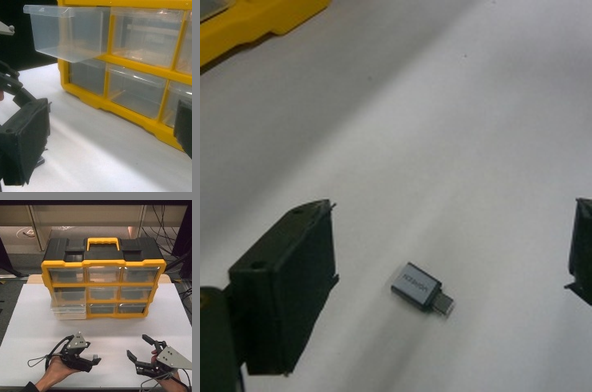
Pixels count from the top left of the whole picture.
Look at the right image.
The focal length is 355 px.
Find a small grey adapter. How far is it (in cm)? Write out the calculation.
Position in the image: (422, 288)
Endpoints: (400, 275), (451, 311)
Span in the image = √((451 − 400)² + (311 − 275)²) = 62 px
True span ≈ 2.6 cm
Depth = focal length × true span ÷ span in the image = 355 × 2.6 ÷ 62 = 14.9 cm
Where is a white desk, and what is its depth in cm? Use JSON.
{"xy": [504, 123], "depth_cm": 22.3}
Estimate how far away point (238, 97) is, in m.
0.21
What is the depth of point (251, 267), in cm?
6.7
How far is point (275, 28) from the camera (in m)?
0.24
